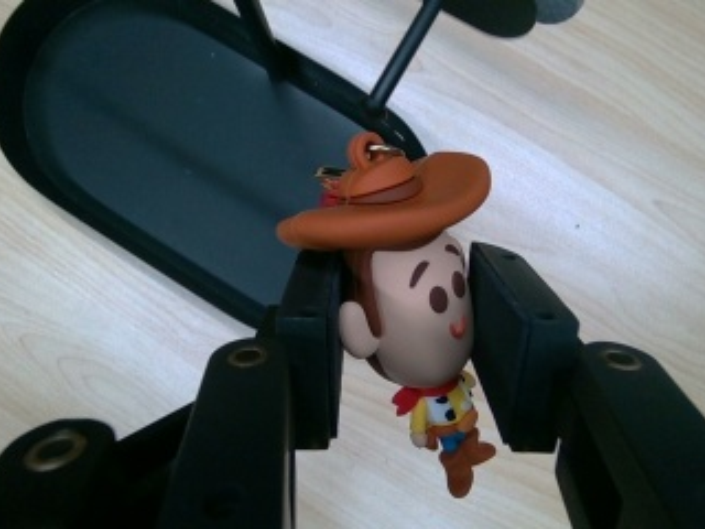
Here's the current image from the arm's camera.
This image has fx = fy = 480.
<question>Could you figure out which of the black tray located at (x=36, y=67) and point (x=320, y=276) is farther away?</question>
<answer>The black tray located at (x=36, y=67) is deeper.</answer>
<question>Estimate how far from the lens the counter located at (x=675, y=186) is. Roughly is fine.</question>
<answer>30 cm or so.</answer>
<question>How far away from the viewer does point (x=254, y=210) sit? Roughly is fine.</question>
<answer>Depth: 31 cm.</answer>
<question>how far away is point (x=697, y=369) from the camera in this shot
Roughly is fine.</question>
<answer>Close to 30 cm.</answer>
